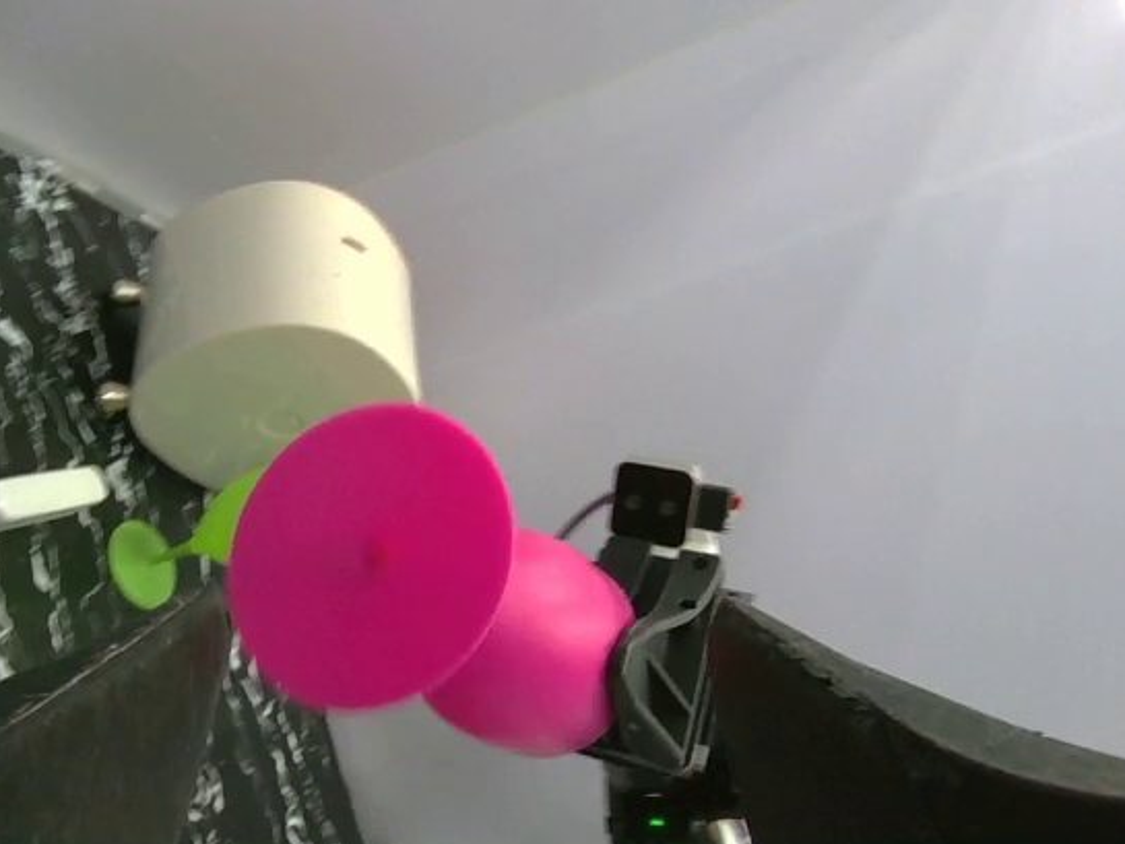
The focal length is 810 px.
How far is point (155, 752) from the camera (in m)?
0.116
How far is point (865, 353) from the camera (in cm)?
76.1
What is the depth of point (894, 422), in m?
0.748
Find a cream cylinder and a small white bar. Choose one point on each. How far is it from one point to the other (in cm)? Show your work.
Cream cylinder: at (277, 314), depth ≈ 59.8 cm
Small white bar: at (7, 504), depth ≈ 50.1 cm
Gap in the image plane ≈ 20.3 cm
Depth gap = 59.8 - 50.1 = 9.7 cm
Straight-line distance = √(gap in the image plane² + depth gap²) = √(20.3² + 9.7²) = 22.5 cm
